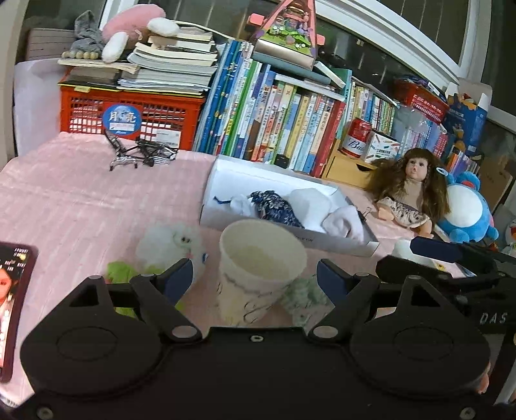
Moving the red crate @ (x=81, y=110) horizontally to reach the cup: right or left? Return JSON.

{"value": "right"}

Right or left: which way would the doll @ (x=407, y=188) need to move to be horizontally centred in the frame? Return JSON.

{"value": "left"}

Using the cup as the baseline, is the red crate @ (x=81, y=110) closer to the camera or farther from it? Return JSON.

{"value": "farther"}

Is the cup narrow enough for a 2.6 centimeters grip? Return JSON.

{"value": false}

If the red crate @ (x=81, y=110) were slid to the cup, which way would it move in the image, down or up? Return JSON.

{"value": "down"}

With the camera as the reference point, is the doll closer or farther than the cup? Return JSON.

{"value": "farther"}

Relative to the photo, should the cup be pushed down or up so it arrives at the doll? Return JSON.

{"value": "up"}

